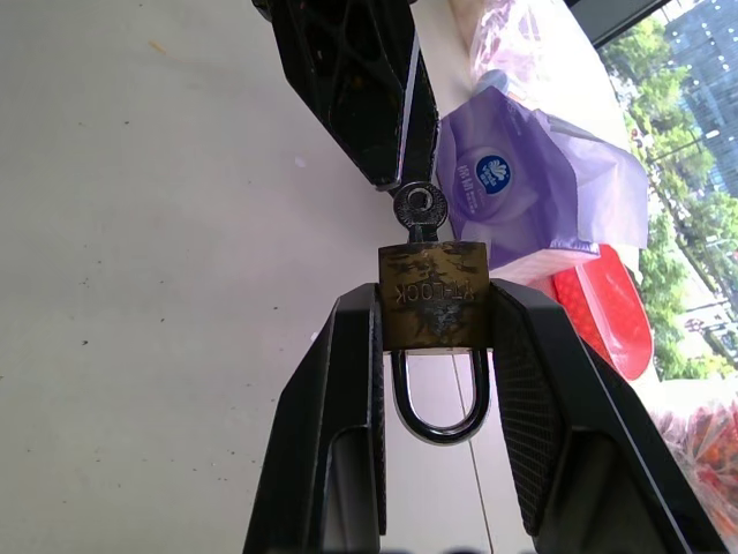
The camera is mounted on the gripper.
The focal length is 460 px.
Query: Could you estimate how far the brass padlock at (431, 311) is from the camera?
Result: It's roughly 9.4cm from the lens.
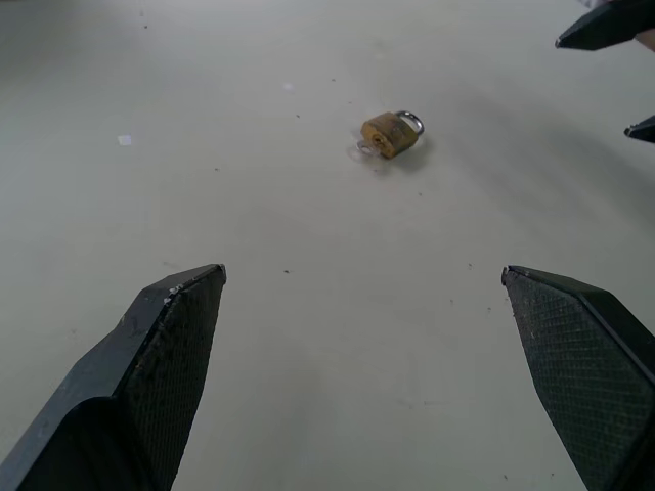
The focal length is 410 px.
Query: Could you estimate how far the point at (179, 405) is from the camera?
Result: It's roughly 7.2cm from the lens.
